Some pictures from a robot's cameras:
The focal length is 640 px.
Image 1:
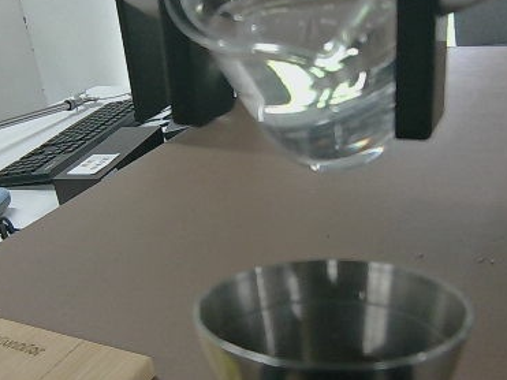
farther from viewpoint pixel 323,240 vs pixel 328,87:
pixel 323,240
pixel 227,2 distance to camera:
17.4 cm
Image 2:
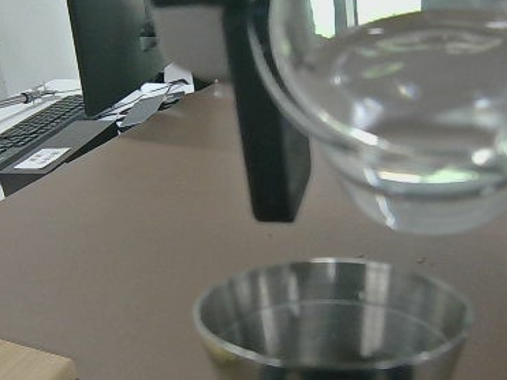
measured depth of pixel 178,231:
63.6 cm
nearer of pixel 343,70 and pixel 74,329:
pixel 343,70
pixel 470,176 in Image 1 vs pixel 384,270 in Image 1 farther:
pixel 470,176 in Image 1
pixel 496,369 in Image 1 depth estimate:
42.3 cm
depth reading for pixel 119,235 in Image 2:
64.3 cm
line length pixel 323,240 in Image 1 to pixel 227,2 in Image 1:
45.9 cm
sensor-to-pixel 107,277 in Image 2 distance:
57.3 cm
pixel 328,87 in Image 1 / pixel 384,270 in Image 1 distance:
11.0 cm
